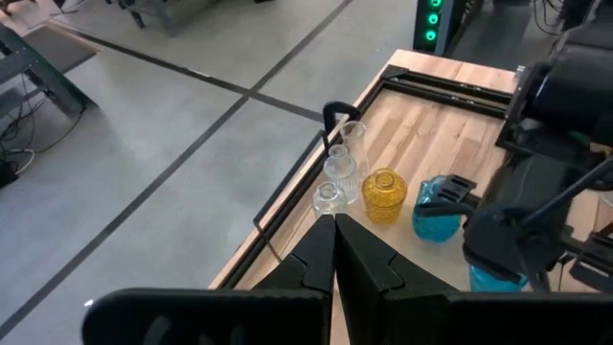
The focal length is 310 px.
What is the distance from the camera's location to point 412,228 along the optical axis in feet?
1.778

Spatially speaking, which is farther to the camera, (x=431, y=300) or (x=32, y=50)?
(x=32, y=50)

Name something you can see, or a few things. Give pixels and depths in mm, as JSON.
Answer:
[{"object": "amber vase", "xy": [384, 195], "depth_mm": 488}]

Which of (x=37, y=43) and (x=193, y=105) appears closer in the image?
(x=193, y=105)

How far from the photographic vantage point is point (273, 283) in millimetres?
60

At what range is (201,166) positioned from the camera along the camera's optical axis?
1.967 m

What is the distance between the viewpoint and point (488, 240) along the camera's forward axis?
242mm

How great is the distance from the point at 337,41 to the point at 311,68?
0.417 metres

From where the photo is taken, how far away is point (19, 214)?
6.379ft

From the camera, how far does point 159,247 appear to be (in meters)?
1.647

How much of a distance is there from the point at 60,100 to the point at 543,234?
3200 millimetres

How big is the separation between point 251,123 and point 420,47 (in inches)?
51.48

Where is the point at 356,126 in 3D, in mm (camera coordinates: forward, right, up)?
(583, 91, 92)

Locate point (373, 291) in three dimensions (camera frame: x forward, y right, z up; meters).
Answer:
(0.063, 0.013, -0.024)

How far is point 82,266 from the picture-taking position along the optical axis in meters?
1.642

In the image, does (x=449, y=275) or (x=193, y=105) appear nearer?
(x=449, y=275)

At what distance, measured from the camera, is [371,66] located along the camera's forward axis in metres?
2.355

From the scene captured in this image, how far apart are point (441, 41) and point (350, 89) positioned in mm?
659
